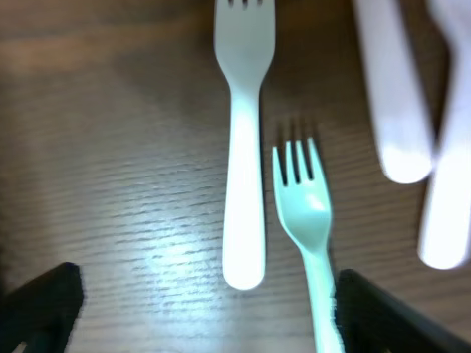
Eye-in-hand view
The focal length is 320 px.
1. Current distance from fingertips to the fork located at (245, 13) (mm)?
116
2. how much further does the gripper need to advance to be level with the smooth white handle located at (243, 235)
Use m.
0.067
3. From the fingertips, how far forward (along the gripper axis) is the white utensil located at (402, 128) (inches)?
2.7
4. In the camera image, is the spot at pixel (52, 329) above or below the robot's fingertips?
below
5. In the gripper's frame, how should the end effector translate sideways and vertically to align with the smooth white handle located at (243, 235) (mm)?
right by 19, down by 28
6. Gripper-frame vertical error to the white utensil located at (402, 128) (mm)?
up by 29
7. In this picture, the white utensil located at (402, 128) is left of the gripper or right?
right
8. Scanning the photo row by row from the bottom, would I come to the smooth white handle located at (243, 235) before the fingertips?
no
